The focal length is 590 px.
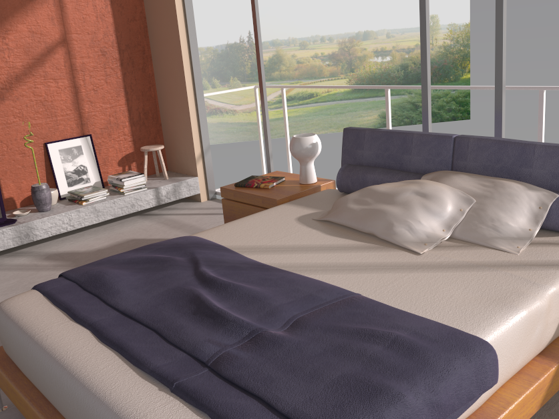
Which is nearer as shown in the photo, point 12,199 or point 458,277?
point 458,277

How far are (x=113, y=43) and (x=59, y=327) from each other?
414 centimetres

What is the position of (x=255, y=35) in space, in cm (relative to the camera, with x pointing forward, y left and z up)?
(503, 21, 149)

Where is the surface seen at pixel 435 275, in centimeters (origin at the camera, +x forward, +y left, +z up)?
(249, -65, -28)

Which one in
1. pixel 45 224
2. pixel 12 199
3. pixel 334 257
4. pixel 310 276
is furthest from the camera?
pixel 12 199

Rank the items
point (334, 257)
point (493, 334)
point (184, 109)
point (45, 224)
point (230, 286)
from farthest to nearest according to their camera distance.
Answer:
point (184, 109)
point (45, 224)
point (334, 257)
point (230, 286)
point (493, 334)

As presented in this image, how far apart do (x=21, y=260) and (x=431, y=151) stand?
3.41m

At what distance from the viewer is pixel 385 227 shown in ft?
9.62

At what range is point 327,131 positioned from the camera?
2302 cm

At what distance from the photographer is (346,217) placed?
3.15 m

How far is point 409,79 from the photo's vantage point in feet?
74.1

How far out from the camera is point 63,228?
5169 millimetres

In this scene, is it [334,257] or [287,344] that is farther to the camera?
[334,257]

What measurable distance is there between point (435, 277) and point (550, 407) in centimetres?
73

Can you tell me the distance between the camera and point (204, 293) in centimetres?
240

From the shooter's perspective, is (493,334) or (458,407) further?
(493,334)

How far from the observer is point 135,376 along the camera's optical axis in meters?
1.95

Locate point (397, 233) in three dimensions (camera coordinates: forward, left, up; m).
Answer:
(2.87, -0.57, -0.11)

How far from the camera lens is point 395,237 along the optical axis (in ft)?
9.39

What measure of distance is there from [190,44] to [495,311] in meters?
4.38

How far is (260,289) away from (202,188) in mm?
3770

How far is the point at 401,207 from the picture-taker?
2971mm

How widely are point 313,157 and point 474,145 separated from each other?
1188mm
